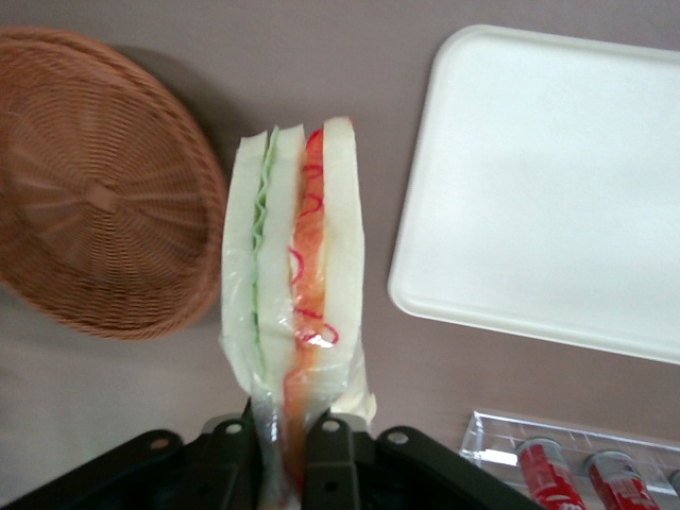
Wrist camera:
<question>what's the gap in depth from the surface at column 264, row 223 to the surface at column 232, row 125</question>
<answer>24.9 centimetres</answer>
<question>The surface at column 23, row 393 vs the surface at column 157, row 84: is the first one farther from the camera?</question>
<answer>yes</answer>
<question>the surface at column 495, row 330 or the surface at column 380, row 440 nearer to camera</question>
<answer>the surface at column 380, row 440</answer>
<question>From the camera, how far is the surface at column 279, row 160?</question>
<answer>14.7 centimetres</answer>
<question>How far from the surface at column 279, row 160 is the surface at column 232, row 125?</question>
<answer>26.4 centimetres</answer>
